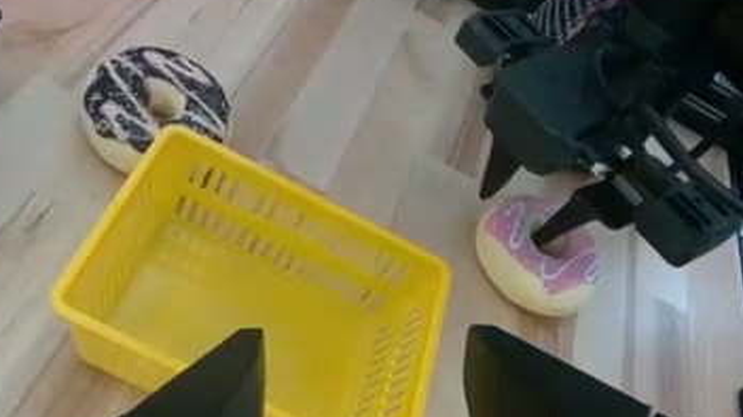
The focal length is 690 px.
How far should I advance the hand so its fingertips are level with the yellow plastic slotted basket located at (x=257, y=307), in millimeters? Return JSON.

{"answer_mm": 220}

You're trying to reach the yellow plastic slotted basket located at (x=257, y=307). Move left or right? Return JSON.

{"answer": "left"}

